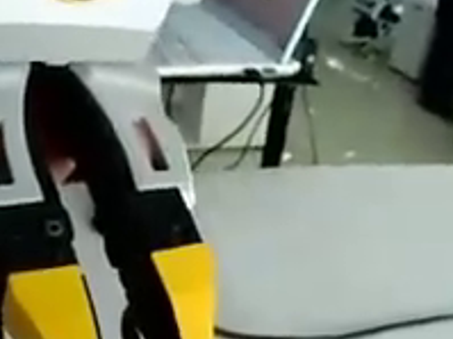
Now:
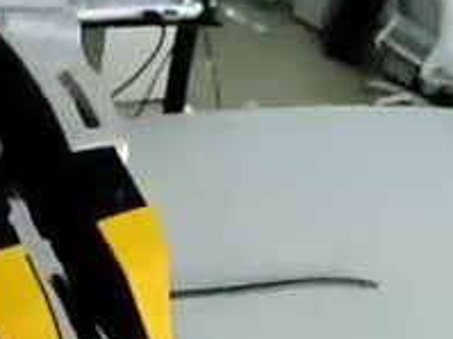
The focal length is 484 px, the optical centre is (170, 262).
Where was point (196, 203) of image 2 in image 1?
[287, 254]
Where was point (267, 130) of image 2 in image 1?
[358, 186]
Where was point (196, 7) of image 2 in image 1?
[294, 66]
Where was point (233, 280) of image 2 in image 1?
[316, 330]
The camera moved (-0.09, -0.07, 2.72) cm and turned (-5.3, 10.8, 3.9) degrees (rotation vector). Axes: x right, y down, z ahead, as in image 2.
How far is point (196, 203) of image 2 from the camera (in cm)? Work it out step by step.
Match in image 1: (287, 254)
Lens distortion: small
With the camera's turn undone = (287, 254) rotated by (5.3, -10.8, -3.9) degrees = (192, 205)
Disparity in x = 192 − 196 = -4 px, too small to triangulate
Depth ≈ 47.9 cm
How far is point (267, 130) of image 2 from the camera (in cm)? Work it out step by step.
Match in image 1: (358, 186)
Lens distortion: too large to triangulate
Depth ≈ 61.8 cm
